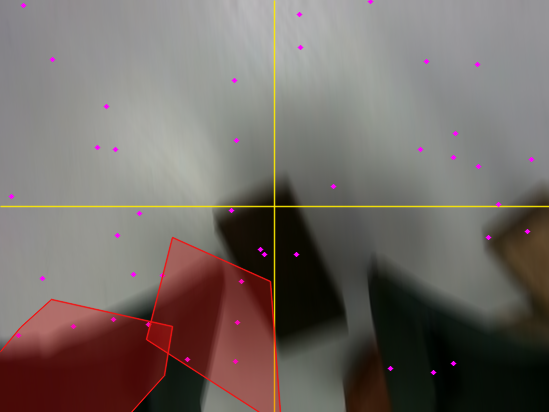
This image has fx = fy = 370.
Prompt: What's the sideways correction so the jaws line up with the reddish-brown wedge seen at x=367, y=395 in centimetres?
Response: 3.1 cm right

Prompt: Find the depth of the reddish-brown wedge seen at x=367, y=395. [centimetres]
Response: 15.0 cm

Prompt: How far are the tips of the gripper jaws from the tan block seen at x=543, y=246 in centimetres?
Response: 9.3 cm

